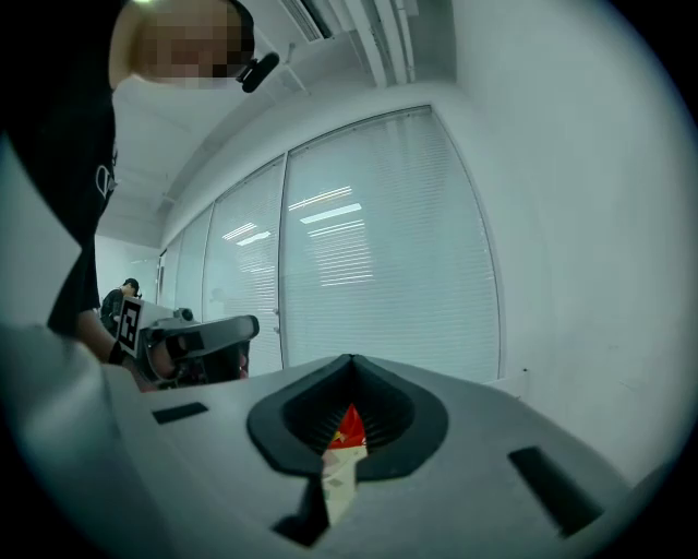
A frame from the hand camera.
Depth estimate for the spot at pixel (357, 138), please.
That's 87.6 cm.
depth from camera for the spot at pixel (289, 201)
99.8 cm.
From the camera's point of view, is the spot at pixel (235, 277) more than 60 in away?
No.
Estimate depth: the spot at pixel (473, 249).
58.9 cm, roughly.
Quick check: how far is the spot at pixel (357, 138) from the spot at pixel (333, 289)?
Roughly 96.6 cm in a straight line.
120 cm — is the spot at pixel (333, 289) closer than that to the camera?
Yes.
